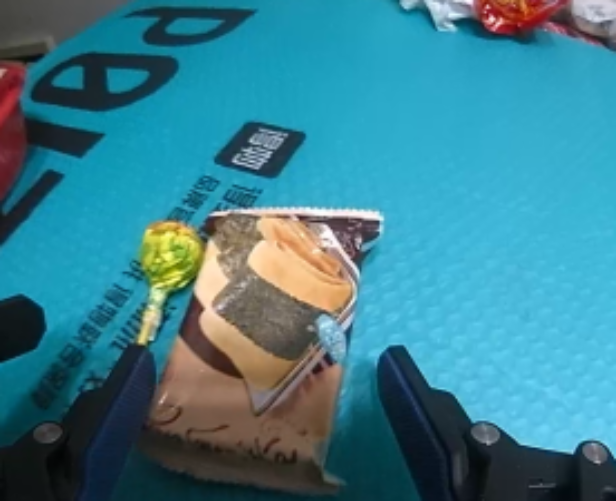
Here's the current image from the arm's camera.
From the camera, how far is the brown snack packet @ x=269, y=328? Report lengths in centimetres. approx. 12.4 centimeters
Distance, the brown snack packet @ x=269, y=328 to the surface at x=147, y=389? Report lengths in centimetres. approx. 4.1 centimeters
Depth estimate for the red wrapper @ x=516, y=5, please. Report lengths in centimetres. approx. 25.1 centimeters
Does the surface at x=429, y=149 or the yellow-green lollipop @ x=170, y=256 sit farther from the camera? the surface at x=429, y=149
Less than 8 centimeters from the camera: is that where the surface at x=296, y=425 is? no
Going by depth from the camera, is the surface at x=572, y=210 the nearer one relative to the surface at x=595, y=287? no
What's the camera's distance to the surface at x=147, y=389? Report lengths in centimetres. approx. 10.4 centimeters
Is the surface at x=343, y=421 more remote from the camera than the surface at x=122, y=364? yes
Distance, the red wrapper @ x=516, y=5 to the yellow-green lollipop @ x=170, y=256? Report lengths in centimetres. approx. 31.6 centimeters
